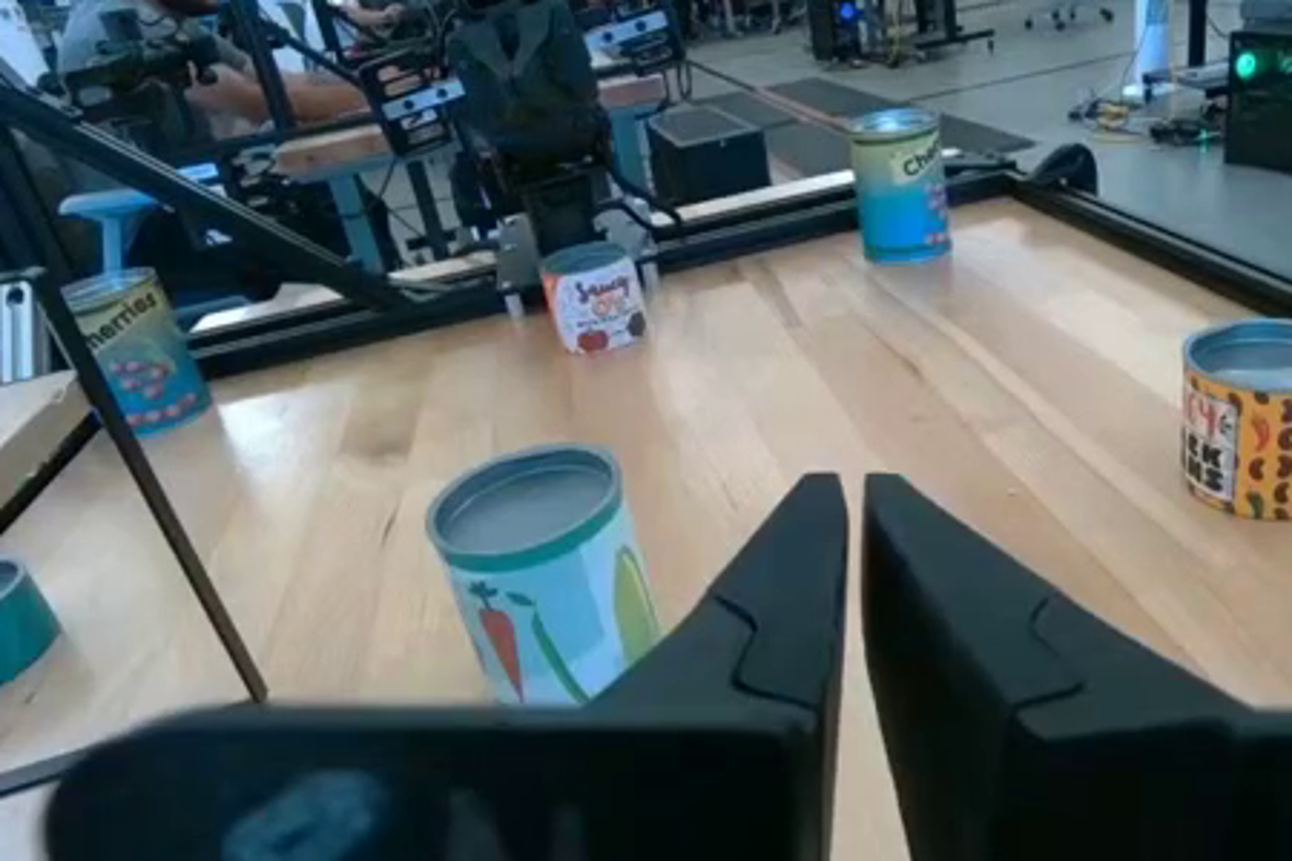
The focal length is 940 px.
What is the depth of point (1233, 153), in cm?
370.3
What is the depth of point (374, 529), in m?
0.464
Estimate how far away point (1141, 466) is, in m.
0.410
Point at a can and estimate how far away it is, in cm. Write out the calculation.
Location: (1273, 368)
Opposite edges: (1274, 320), (1274, 518)
Size in pixels = 518 - 320 = 198 px
True size ~ 8.1 cm
Distance = focal length * true size / size in pixels = 940 * 8.1 / 198 = 38.5 cm
